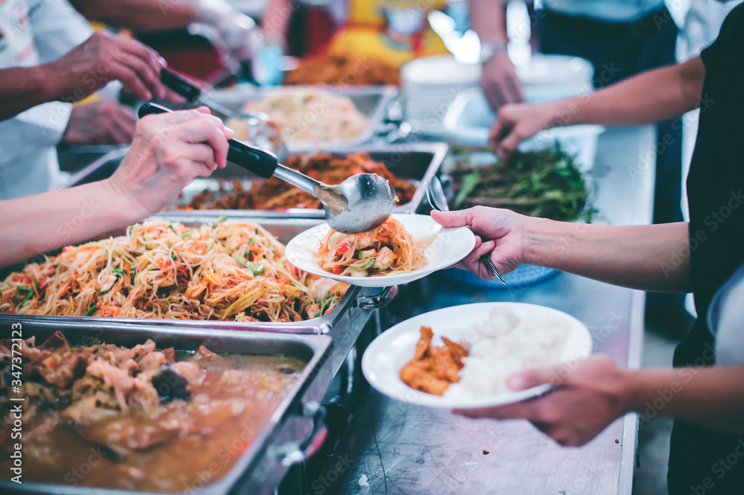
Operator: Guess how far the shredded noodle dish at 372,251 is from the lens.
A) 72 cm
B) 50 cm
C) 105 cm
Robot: A
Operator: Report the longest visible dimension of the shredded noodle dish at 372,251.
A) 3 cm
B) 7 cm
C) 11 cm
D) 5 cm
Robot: C
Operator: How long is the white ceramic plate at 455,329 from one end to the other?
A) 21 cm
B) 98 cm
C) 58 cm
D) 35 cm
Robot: A
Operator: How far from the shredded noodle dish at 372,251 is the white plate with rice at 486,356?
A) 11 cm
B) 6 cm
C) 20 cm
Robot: C
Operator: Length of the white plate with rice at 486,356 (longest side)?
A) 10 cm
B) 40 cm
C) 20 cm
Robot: C
